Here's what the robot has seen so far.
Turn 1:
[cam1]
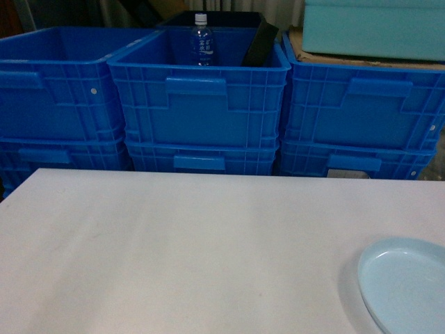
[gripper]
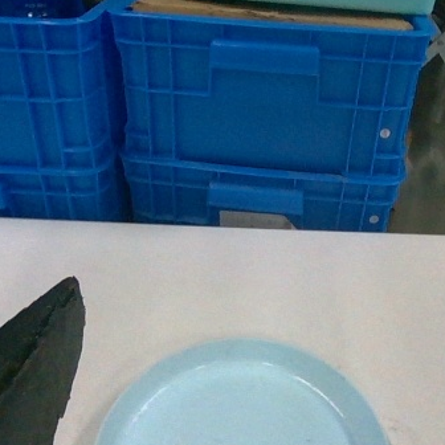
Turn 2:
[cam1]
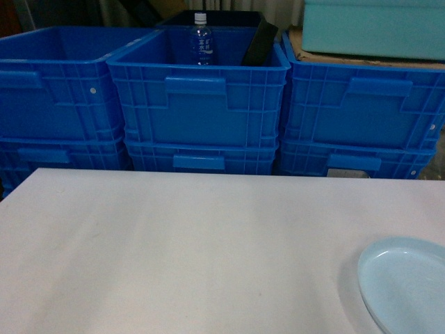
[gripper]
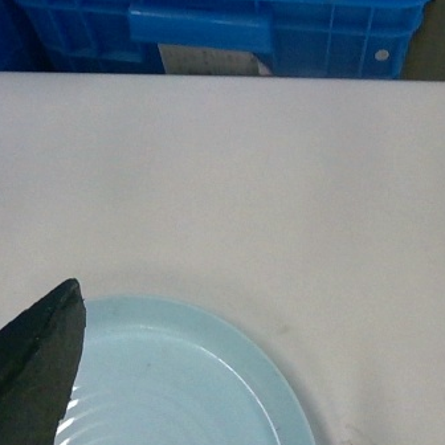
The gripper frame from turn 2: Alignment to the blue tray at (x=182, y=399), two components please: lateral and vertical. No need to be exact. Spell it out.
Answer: left by four centimetres, down by fifteen centimetres
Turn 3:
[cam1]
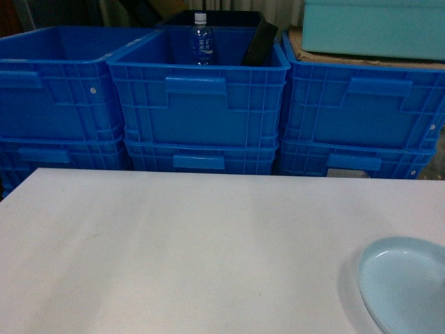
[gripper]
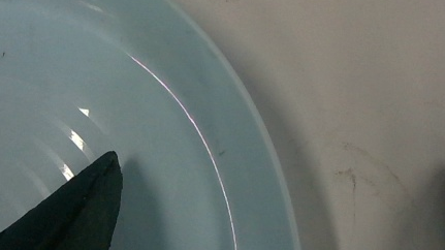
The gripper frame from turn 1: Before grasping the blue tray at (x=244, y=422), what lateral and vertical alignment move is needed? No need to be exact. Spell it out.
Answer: left by two centimetres, down by twenty-six centimetres
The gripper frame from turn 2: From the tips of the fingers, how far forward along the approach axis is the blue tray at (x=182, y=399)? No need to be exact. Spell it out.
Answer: nine centimetres
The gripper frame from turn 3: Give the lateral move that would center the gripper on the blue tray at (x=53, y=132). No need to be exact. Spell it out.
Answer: left by six centimetres
